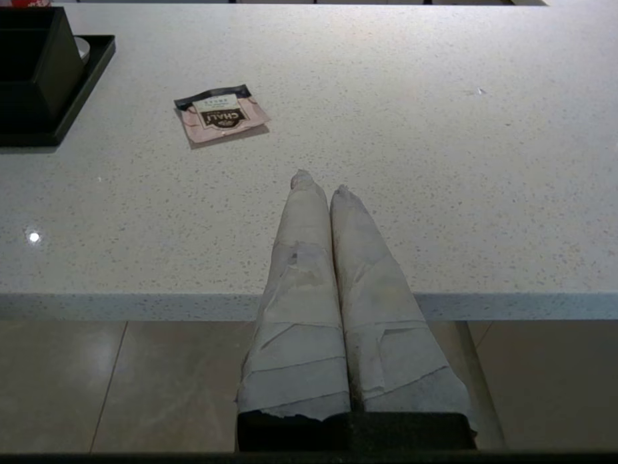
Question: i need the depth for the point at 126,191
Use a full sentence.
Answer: Relative to the camera, the point at 126,191 sits at a depth of 399 mm.

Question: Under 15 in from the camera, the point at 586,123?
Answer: Nope.

